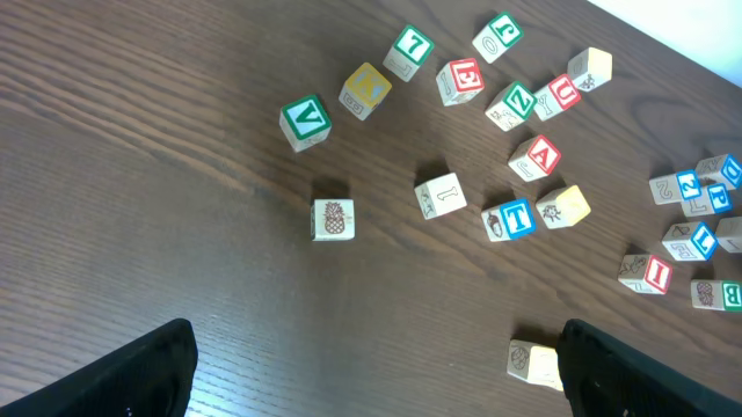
Taken left-right from the claw, the red-faced cube located at <459, 80> is located 7.7 centimetres to the right.
The approach depth from the fingertips to the red-faced cube located at <459, 80> is about 28.3 centimetres.
To bring the tool in line with the white picture cube located at <442, 198>, nudge it right.
The sideways correction needed to align the end effector with the yellow block located at <366, 82> is 0.5 centimetres to the left.
